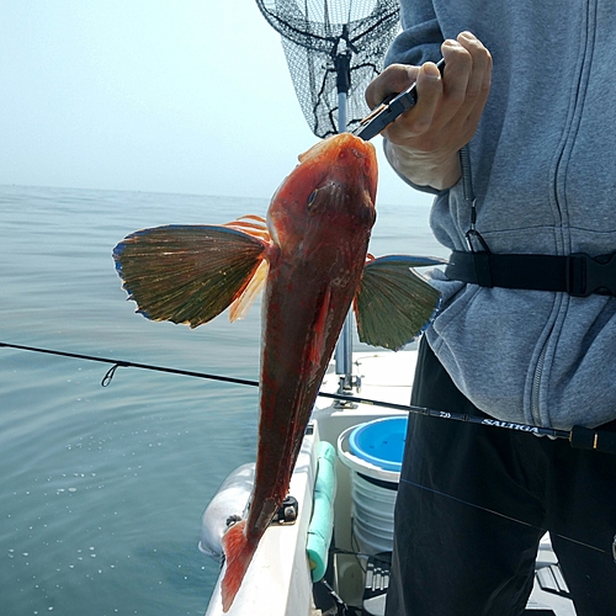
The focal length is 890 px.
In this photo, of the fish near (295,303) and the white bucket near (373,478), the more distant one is the white bucket.
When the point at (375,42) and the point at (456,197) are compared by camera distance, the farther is the point at (375,42).
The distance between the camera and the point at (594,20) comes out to 43.8in.
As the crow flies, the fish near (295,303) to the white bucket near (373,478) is 48.1in.
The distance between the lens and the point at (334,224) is 33.7in.
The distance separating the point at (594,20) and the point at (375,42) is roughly 53.3in.
